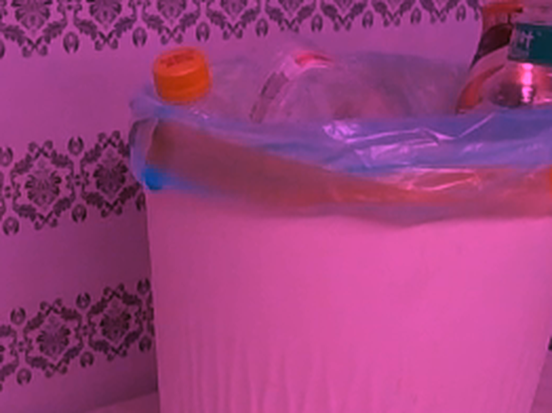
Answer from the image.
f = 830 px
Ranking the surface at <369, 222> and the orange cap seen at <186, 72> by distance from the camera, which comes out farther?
The orange cap seen at <186, 72>.
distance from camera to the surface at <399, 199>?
37.8 centimeters.
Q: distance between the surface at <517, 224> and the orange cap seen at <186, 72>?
18.5 centimeters.
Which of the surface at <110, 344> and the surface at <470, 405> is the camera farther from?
The surface at <110, 344>.
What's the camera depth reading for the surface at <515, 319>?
42.9 centimeters.
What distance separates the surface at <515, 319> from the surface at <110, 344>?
39.3 centimeters.
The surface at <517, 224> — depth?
40.0 centimeters.
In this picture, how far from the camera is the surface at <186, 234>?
43.2 centimeters.
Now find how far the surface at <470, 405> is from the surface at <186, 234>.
17.1 centimeters.
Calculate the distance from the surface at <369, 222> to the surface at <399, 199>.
1.7 centimeters.
